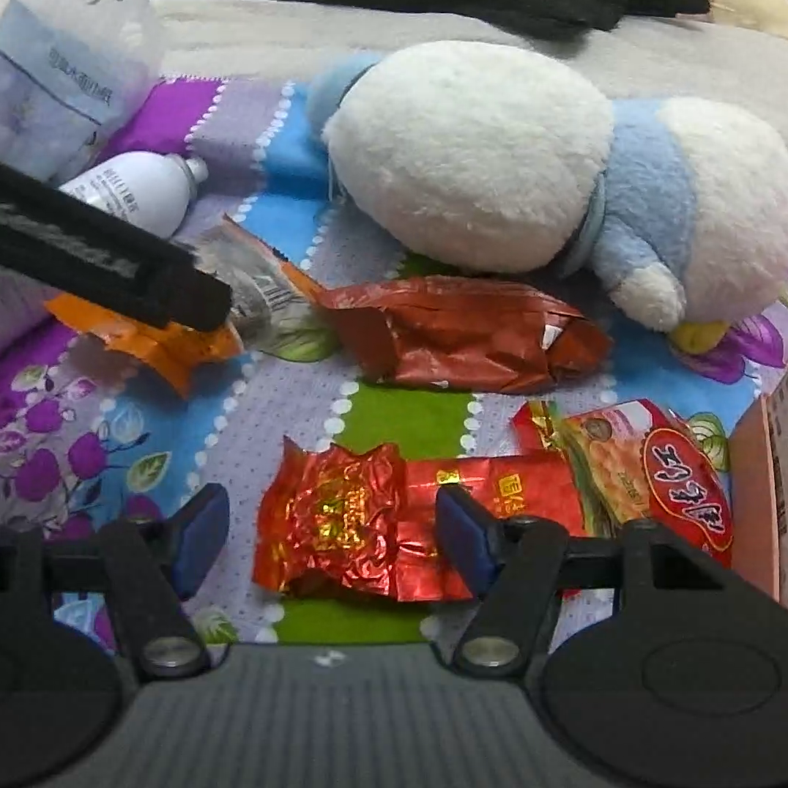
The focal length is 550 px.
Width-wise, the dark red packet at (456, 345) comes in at 4.6 cm.
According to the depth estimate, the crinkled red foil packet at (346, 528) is 15.8 cm from the camera.
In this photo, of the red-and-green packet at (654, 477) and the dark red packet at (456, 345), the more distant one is the dark red packet.
